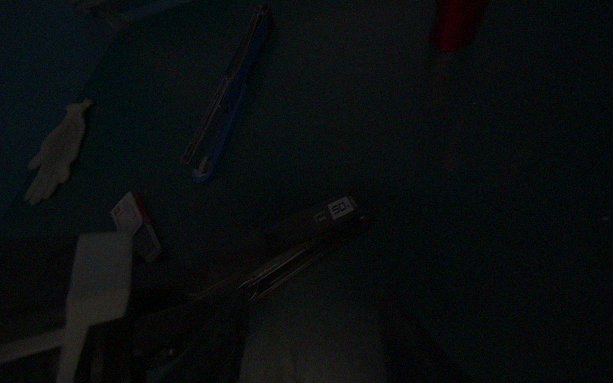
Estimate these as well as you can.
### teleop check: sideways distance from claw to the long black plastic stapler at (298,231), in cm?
left by 0.5

